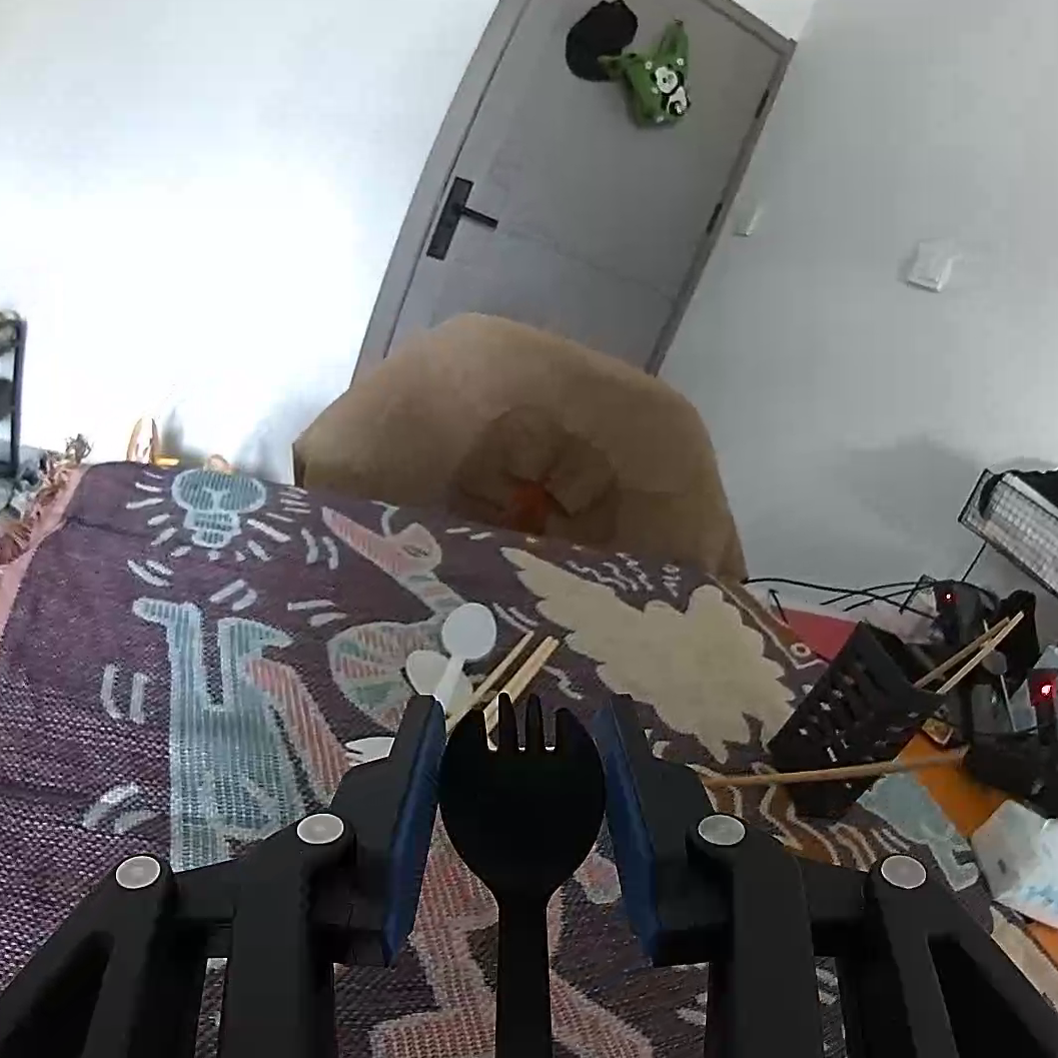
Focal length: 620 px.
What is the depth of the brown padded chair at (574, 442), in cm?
79.5
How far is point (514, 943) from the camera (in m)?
0.09
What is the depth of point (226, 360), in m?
1.52
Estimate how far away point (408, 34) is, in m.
1.15
